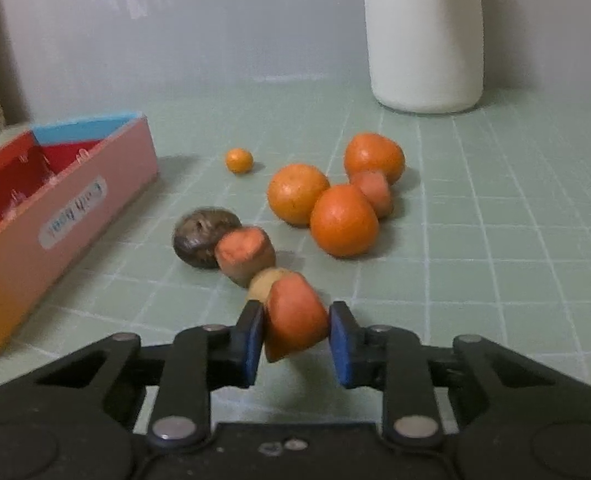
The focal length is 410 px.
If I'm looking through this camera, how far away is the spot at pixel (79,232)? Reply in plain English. In this image, the depth of the spot at pixel (79,232) is roughly 26.4 cm.
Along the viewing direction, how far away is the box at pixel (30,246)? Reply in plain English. The range from the camera to the box at pixel (30,246) is 21.9 cm.
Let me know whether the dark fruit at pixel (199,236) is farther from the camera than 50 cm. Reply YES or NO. NO.
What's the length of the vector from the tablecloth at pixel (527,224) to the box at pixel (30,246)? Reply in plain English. Going straight from the tablecloth at pixel (527,224) to the box at pixel (30,246) covers 31.5 cm.
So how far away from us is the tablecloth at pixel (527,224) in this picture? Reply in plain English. The range from the camera to the tablecloth at pixel (527,224) is 23.3 cm.
